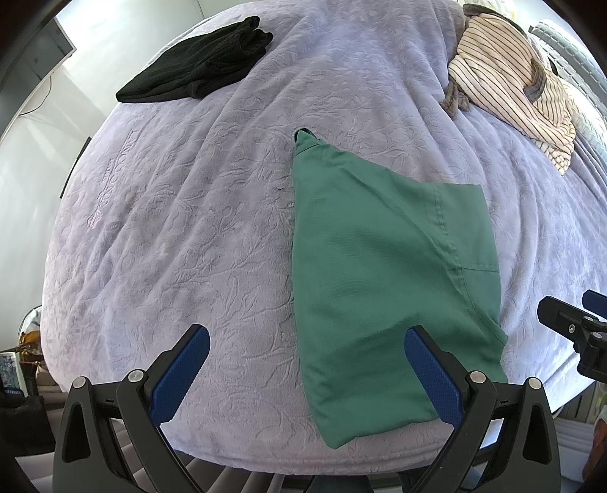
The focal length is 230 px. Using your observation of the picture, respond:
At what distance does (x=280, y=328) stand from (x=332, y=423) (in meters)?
0.118

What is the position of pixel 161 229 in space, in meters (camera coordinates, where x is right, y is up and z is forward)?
(-0.213, 0.044, 0.301)

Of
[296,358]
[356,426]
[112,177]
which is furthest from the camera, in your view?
[112,177]

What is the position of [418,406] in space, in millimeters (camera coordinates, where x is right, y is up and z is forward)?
(116, -150, 181)

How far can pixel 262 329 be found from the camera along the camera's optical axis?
0.250 m

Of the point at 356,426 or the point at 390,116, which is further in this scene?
the point at 390,116

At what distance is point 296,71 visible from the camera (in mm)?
377

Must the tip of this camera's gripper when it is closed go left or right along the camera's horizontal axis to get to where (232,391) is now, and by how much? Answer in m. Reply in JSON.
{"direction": "left", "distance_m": 0.081}

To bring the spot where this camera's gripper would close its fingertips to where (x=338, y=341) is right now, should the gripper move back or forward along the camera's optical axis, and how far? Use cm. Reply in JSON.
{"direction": "forward", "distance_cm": 7.1}

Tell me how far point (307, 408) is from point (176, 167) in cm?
39.9

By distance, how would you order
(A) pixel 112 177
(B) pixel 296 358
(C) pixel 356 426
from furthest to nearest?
(A) pixel 112 177
(B) pixel 296 358
(C) pixel 356 426

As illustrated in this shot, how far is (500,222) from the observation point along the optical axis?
0.276 metres

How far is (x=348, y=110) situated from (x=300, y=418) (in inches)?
18.01

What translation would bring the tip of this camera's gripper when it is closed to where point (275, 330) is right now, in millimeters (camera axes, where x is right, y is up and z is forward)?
(-31, -45, 119)

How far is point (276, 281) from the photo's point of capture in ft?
0.880

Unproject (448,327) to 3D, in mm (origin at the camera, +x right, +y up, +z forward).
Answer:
(154, -72, 206)

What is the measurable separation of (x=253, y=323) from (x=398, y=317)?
0.509 ft

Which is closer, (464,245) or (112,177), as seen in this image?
(464,245)

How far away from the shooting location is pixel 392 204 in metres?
0.244

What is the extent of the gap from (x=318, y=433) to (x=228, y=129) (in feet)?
1.479

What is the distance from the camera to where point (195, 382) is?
0.764 feet

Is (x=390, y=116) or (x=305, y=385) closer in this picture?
(x=305, y=385)

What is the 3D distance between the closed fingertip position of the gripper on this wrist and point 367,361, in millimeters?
110

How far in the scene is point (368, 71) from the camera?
0.365 metres

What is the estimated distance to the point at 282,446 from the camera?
0.665 ft

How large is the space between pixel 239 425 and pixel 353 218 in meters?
0.268

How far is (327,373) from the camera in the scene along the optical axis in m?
0.193
